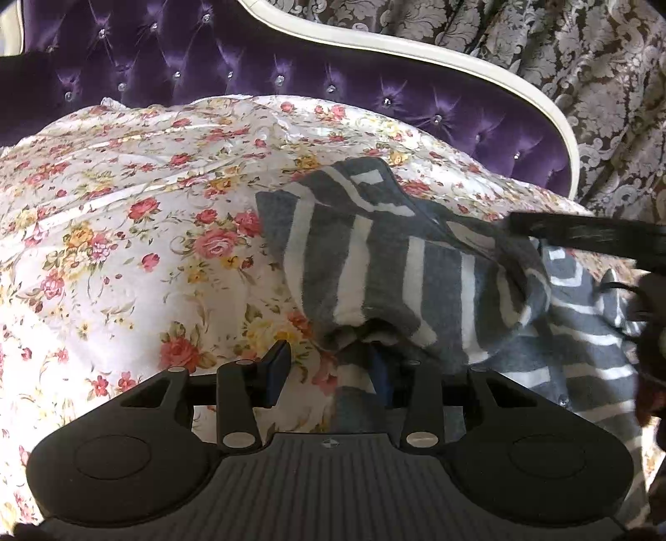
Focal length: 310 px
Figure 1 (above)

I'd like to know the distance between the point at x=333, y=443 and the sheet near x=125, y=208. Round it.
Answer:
about 0.23 metres
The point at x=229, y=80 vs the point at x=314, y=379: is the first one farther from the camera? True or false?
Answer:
true
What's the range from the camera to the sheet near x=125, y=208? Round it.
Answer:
about 0.20 metres
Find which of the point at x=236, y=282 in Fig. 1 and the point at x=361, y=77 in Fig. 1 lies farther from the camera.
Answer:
the point at x=361, y=77 in Fig. 1
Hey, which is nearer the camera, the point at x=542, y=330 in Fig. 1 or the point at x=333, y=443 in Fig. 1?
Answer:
the point at x=333, y=443 in Fig. 1
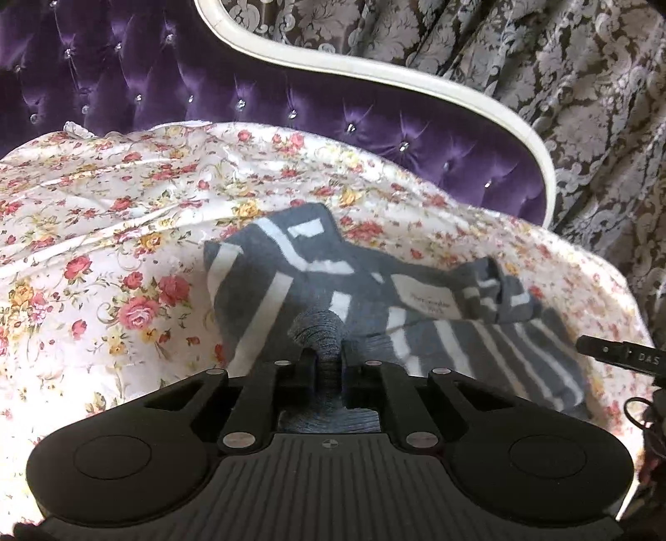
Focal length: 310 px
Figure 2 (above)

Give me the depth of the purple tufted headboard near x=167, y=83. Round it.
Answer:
about 0.40 metres
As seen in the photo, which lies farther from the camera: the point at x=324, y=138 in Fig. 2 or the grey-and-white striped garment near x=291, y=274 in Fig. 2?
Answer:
the point at x=324, y=138 in Fig. 2
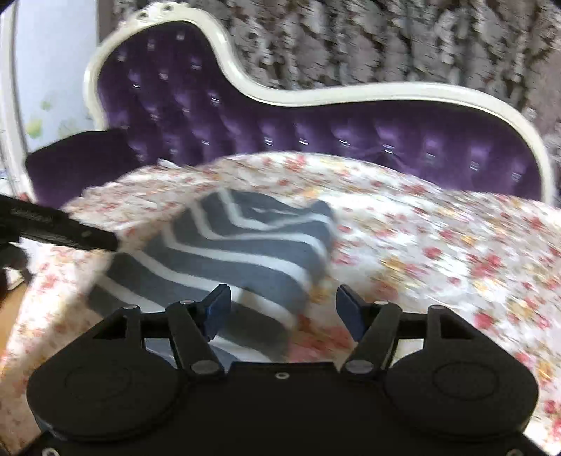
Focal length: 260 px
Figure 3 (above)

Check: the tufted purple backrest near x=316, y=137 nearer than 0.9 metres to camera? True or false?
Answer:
true
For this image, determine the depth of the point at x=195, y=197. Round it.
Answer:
about 0.46 metres
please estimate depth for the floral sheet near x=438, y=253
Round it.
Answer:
about 0.27 metres
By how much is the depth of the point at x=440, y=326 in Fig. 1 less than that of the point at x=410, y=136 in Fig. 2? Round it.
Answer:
0.31 metres
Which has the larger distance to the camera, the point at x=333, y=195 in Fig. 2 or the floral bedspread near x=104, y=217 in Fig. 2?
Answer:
the point at x=333, y=195 in Fig. 2
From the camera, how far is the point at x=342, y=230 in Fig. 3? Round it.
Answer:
about 0.33 metres
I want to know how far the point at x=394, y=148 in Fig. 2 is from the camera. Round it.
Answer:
about 0.49 metres
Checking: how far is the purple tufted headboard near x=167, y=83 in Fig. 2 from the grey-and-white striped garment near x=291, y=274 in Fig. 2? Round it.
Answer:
about 0.45 metres
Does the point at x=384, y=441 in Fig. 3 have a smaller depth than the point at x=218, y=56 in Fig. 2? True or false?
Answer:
true
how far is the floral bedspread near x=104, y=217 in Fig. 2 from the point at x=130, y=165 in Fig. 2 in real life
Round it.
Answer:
about 0.12 metres
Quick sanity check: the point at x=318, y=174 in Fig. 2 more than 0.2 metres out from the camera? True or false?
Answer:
true
